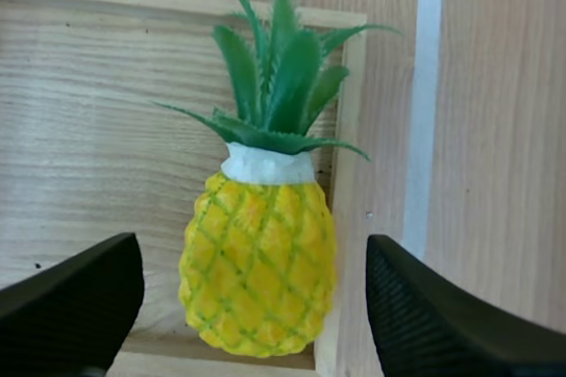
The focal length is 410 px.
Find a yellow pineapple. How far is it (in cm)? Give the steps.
Pixel: (261, 270)
Edge pixels: (211, 346), (295, 12)
Apparent size = √((295 - 211)² + (346 - 12)²) = 344 px
Actual size ≈ 11.5 cm
Depth = focal length · actual size / apparent size = 410 · 11.5 / 344 = 13.7 cm
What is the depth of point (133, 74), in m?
0.185
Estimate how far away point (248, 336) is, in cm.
12.8
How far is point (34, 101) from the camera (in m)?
0.183
